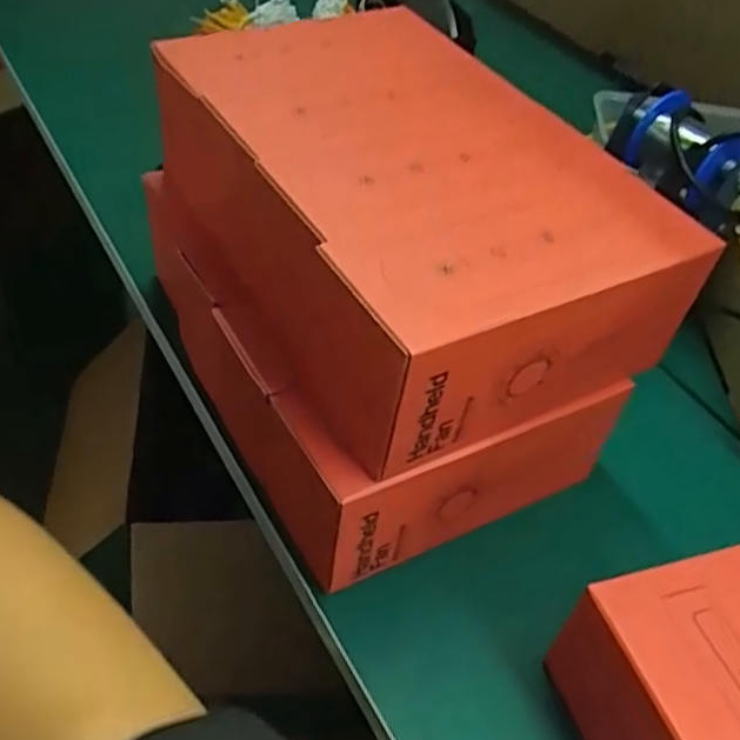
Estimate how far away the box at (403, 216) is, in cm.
42.4
